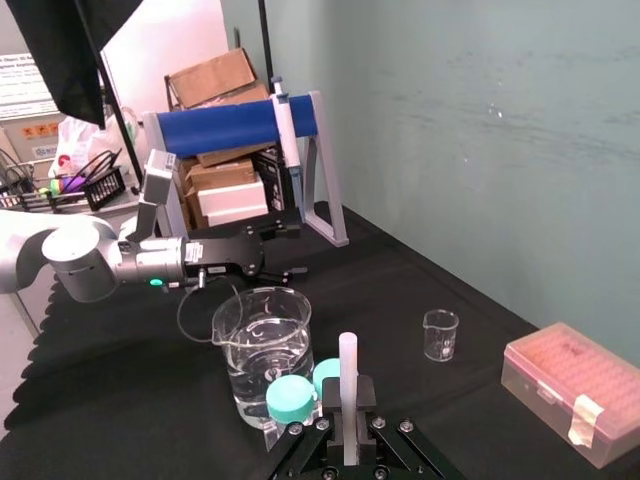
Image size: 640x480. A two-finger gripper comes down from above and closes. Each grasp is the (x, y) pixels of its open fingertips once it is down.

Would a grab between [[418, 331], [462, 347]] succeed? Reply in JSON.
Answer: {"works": true}

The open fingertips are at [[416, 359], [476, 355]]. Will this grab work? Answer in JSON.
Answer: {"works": false, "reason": "slips"}

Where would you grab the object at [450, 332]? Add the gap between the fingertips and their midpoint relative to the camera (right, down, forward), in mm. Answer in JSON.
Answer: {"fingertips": [[414, 335], [465, 342]], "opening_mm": 60, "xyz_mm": [140, 112, 477]}

